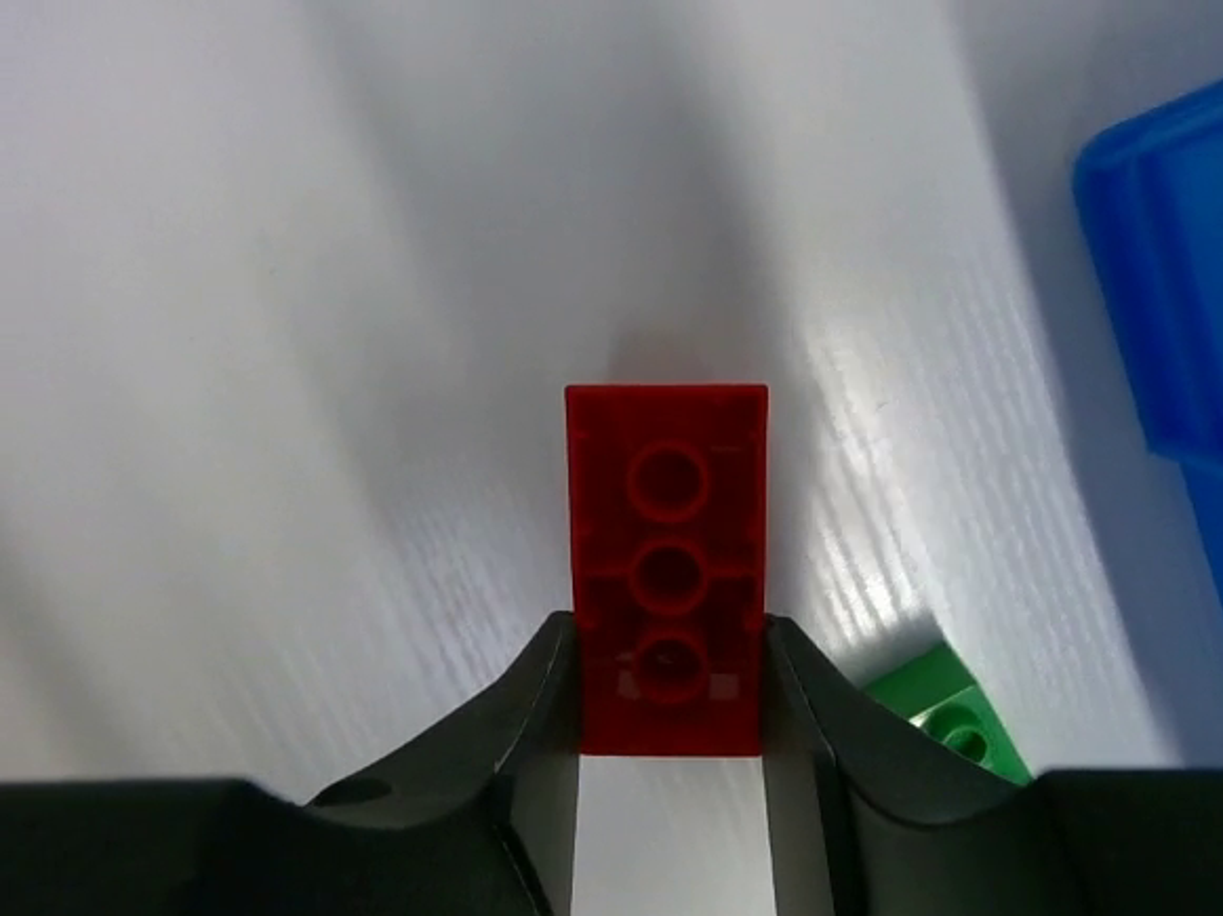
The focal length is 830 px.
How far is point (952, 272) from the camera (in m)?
0.14
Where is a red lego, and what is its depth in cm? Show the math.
Position in the image: (666, 458)
Opposite edges: (667, 386), (667, 754)
Span in the image = 754 - 386 = 368 px
True span ≈ 6.2 cm
Distance = focal length · true span / span in the image = 830 · 6.2 / 368 = 14.0 cm
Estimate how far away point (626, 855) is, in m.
0.17
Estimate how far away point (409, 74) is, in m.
0.14
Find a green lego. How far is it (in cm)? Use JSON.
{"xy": [933, 689], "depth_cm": 14.8}
